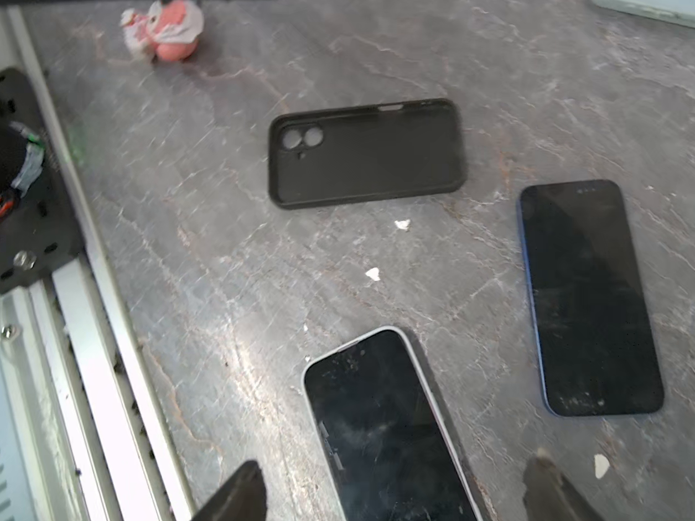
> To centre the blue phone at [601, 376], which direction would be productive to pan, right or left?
right
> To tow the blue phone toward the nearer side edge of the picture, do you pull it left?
no
